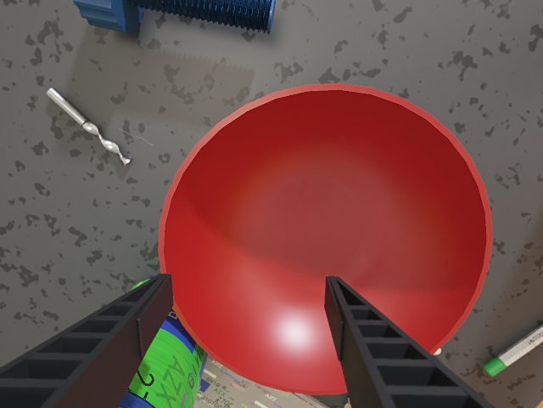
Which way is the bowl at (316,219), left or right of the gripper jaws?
Right
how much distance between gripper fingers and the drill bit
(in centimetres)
Approximately 16.6 cm
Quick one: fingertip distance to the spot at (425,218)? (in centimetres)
Approximately 13.5 cm
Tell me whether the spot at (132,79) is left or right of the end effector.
Left
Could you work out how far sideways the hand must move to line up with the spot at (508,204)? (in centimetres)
17.5 cm right
